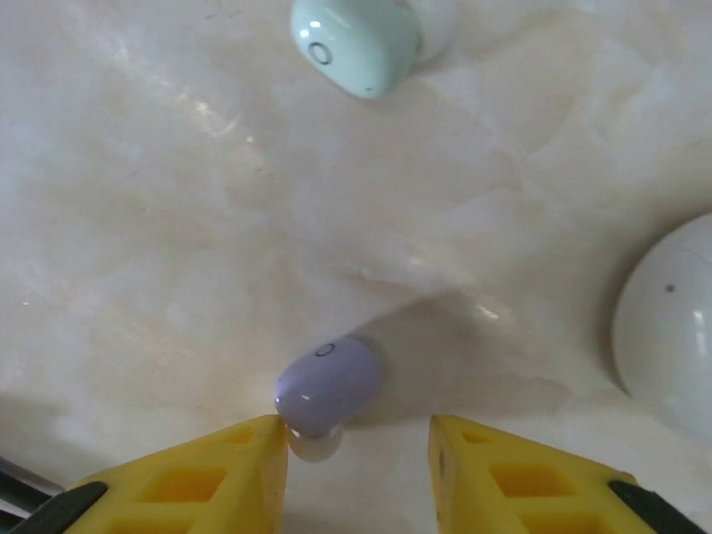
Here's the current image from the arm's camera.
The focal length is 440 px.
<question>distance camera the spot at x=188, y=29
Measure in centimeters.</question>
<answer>7.8 centimeters</answer>
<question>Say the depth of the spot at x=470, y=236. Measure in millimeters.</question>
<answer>90 millimeters</answer>
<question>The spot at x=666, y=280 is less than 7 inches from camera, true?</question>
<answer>yep</answer>
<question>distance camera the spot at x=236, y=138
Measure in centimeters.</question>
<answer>8.3 centimeters</answer>
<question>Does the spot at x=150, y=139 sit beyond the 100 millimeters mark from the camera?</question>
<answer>nope</answer>
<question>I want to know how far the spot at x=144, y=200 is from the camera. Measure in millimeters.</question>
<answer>85 millimeters</answer>
